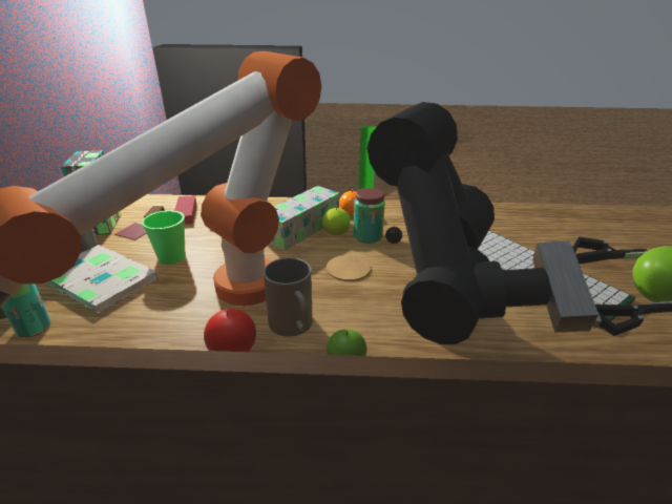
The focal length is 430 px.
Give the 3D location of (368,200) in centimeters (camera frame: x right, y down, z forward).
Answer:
(7.0, -11.4, 94.0)

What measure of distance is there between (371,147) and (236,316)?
0.331 meters

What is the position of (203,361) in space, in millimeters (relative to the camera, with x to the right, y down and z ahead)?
(-100, 83, 324)

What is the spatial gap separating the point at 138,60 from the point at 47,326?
118.9 cm

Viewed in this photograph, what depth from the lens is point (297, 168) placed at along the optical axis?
210.6cm

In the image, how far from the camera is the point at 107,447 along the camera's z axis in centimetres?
37.2

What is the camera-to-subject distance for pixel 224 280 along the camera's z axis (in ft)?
2.655

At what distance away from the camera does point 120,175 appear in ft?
1.889

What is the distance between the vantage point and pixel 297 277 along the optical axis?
2.484 feet

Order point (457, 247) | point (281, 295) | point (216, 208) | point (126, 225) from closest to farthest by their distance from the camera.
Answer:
point (457, 247) < point (281, 295) < point (216, 208) < point (126, 225)

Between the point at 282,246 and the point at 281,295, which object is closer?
the point at 281,295

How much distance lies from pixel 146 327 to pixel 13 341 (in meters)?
0.211

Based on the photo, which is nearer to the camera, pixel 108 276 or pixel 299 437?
pixel 299 437

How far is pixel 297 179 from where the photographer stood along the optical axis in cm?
213.5

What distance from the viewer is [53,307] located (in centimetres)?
79.4

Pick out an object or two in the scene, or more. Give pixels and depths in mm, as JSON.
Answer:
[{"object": "block", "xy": [187, 208], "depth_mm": 1097}, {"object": "coaster", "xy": [348, 268], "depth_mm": 904}, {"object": "mug", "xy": [289, 296], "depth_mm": 687}, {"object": "box", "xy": [302, 215], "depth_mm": 979}]

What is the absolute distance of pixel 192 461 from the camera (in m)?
0.377

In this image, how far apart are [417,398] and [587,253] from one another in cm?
43.1
